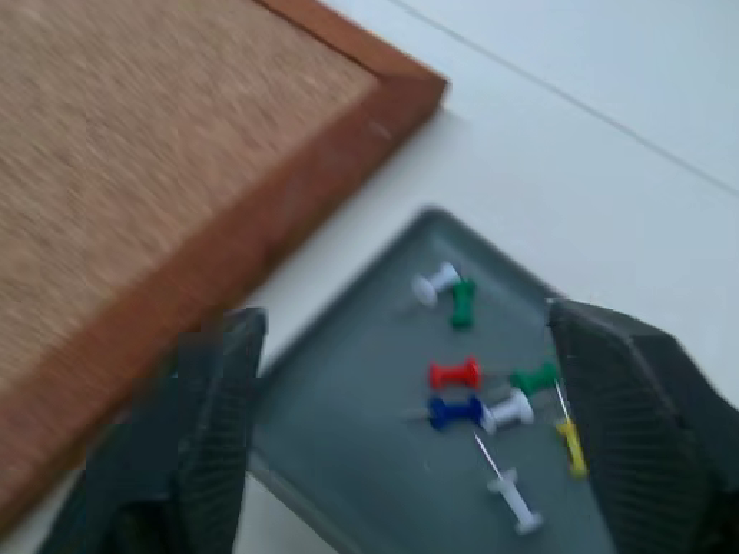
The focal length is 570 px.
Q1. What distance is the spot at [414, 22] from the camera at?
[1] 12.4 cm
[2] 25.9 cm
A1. 2

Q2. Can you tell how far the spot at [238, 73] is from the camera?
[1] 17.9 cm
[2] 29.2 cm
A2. 1

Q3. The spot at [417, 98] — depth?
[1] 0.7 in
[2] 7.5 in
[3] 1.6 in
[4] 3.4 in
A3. 2

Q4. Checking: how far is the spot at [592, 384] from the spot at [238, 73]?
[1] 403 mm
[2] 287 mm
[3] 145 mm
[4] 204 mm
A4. 3

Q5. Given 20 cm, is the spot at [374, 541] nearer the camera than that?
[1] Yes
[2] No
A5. 1

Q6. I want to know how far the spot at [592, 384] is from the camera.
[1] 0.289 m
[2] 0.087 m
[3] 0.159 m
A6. 2

